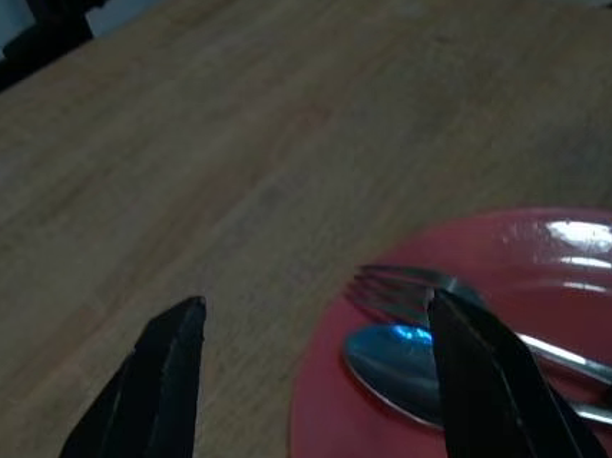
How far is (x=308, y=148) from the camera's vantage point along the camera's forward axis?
34.9 centimetres

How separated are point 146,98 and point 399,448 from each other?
29.9cm

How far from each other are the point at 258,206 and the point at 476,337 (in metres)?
0.236

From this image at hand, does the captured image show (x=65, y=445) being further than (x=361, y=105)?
No

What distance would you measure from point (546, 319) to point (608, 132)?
0.145 meters

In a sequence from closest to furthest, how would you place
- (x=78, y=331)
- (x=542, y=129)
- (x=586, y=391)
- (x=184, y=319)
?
(x=184, y=319) < (x=586, y=391) < (x=78, y=331) < (x=542, y=129)

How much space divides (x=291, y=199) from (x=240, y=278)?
59 mm

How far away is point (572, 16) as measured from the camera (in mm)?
423

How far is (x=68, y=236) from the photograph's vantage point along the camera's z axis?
0.316 meters

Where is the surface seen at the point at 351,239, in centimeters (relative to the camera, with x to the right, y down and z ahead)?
(2.2, 0.5, 29.1)

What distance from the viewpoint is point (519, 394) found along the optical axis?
0.251ft

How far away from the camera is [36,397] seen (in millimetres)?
246

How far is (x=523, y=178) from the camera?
0.312 meters

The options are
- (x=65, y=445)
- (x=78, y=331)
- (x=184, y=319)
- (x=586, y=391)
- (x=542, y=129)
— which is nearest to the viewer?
(x=65, y=445)

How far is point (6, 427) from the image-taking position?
23.7 cm

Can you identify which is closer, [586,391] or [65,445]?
[65,445]

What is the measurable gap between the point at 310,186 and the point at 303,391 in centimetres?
13.4

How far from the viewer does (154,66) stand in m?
0.437

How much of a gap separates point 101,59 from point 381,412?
362 millimetres

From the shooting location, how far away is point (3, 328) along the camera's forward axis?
274 mm

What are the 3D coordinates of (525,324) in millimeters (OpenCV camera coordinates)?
(88, 38, 241)

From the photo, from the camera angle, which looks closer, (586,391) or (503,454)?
(503,454)

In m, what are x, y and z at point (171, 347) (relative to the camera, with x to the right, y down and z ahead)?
(-0.020, 0.018, 0.086)
